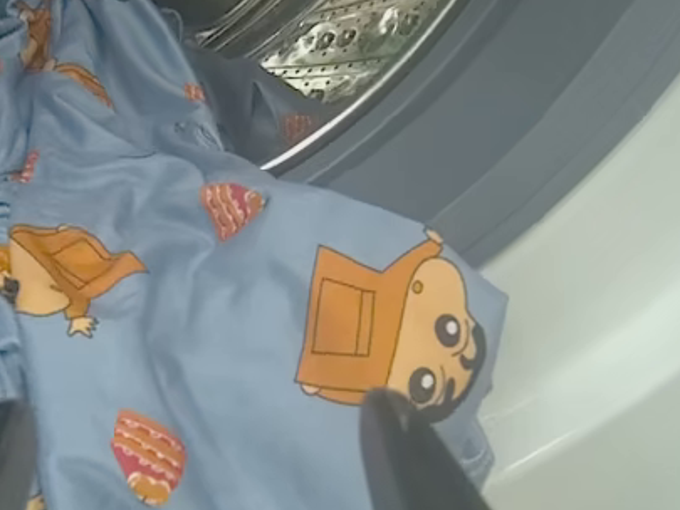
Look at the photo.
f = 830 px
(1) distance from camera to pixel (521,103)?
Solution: The depth is 0.208 m.
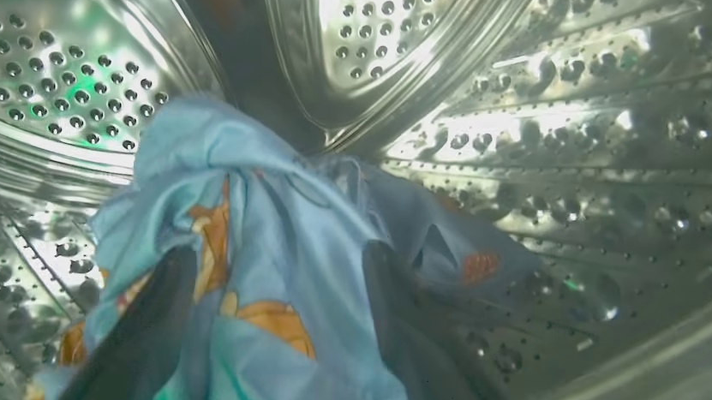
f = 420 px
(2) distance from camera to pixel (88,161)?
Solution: The depth is 0.245 m.
